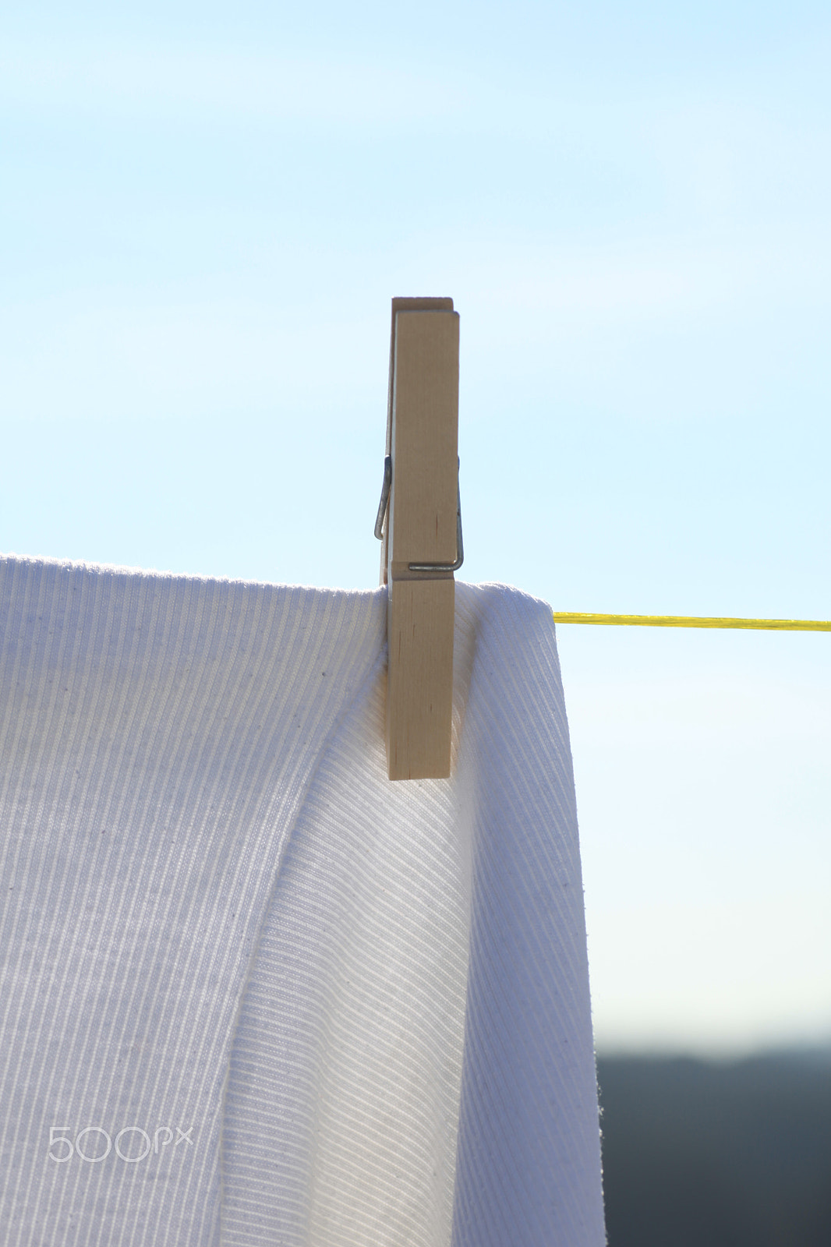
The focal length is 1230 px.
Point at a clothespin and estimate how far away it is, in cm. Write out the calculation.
Location: (421, 535)
Edge pixels: (417, 778), (425, 299)
Size in the image = √((425 − 417)² + (778 − 299)²) = 479 px
Physical size ≈ 7.2 cm
Distance = focal length × physical size ÷ size in the image = 1230 × 7.2 ÷ 479 = 18.5 cm
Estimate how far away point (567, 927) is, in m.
0.185
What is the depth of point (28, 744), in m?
0.191
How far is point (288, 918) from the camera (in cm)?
19.7
